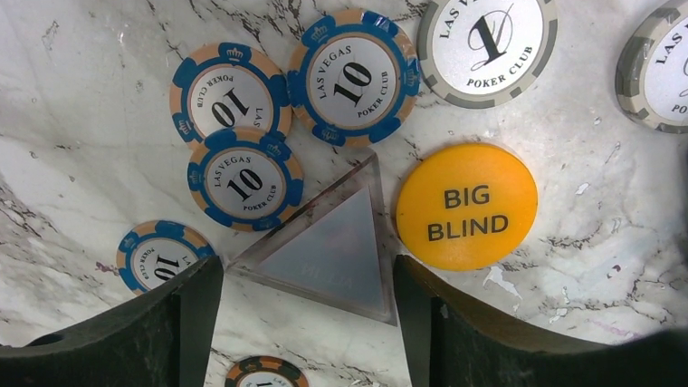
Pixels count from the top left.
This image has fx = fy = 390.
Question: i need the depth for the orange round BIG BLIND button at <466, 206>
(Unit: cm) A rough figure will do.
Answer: 14

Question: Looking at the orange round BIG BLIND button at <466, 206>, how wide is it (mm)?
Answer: 49

